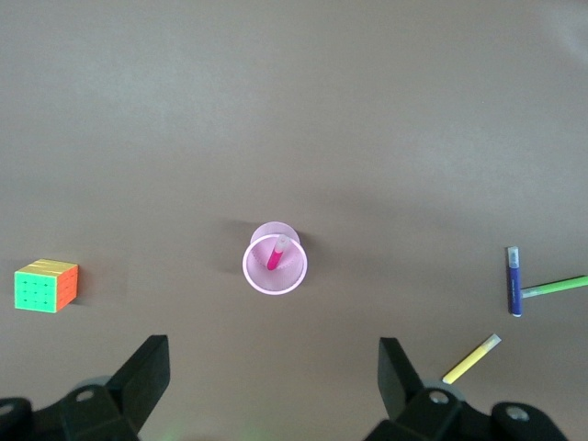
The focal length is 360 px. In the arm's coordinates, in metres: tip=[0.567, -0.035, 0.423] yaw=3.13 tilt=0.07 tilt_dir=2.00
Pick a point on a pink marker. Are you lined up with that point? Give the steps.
Pink marker: at (282, 241)
Going straight down, the gripper lands at: (282, 226)
Offset right in the picture ≈ 0.000 m
Offset up in the picture ≈ -0.009 m
Picture right, in the arm's axes = (cos(yaw), sin(yaw)) = (cos(3.13), sin(3.13)) = (-1.000, 0.012)
Picture up, in the arm's axes = (-sin(yaw), cos(yaw)) = (-0.012, -1.000)
Move = offset right · picture right + offset up · picture up = 0.000 · (-1.000, 0.012) + (-0.009) · (-0.012, -1.000) = (0.000, 0.009) m
Goal = tip + move = (0.567, -0.035) + (0.000, 0.009) = (0.567, -0.026) m
Length of the move = √(0.000² + 0.009²) = 0.009 m
Lined up (within 0.02 m)? 0.009 < 0.02, so yes
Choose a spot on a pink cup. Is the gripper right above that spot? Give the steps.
Pink cup: at (277, 282)
Going straight down, the gripper lands at: (282, 226)
Offset right in the picture ≈ -0.010 m
Offset up in the picture ≈ -0.082 m
Picture right, in the arm's axes = (cos(yaw), sin(yaw)) = (cos(3.13), sin(3.13)) = (-1.000, 0.012)
Picture up, in the arm's axes = (-sin(yaw), cos(yaw)) = (-0.012, -1.000)
Move = offset right · picture right + offset up · picture up = -0.010 · (-1.000, 0.012) + (-0.082) · (-0.012, -1.000) = (0.011, 0.082) m
Goal = tip + move = (0.567, -0.035) + (0.011, 0.082) = (0.578, 0.047) m
Length of the move = √(0.011² + 0.082²) = 0.083 m
Lined up (within 0.02 m)? 0.083 ≥ 0.02, so no
